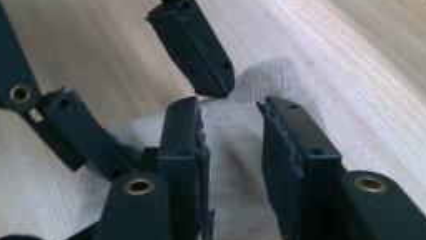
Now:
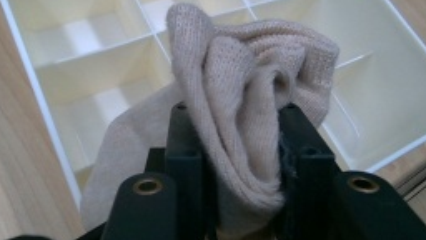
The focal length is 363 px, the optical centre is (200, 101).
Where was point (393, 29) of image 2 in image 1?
out of view
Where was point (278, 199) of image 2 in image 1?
moved
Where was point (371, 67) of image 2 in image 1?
out of view
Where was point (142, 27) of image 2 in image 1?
out of view
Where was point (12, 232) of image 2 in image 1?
[404, 82]
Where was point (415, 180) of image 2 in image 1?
out of view
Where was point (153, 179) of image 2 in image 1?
on the gripper
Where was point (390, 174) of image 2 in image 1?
out of view
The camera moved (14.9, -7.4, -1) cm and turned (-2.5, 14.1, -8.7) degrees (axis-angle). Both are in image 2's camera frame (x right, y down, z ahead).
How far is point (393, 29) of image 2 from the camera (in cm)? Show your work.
Match in image 1: out of view, so can't triangulate
Estimated depth: about 21.3 cm
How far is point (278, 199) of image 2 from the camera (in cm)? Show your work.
Match in image 1: it moved, so can't triangulate
Estimated depth: about 7.8 cm
